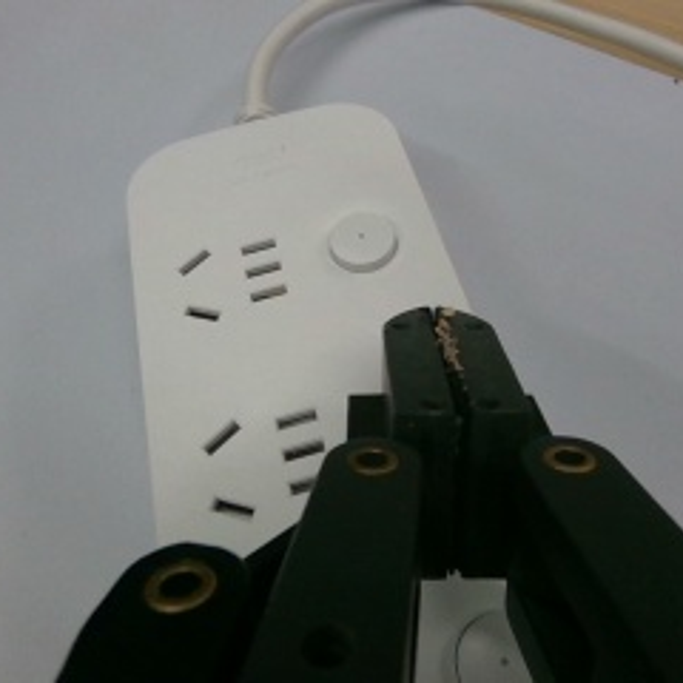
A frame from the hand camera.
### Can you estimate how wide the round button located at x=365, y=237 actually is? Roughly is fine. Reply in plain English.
The round button located at x=365, y=237 is approximately 14 mm in width.

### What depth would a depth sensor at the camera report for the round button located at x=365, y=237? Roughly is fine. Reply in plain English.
The estimated depth of the round button located at x=365, y=237 from the camera is 131 mm.

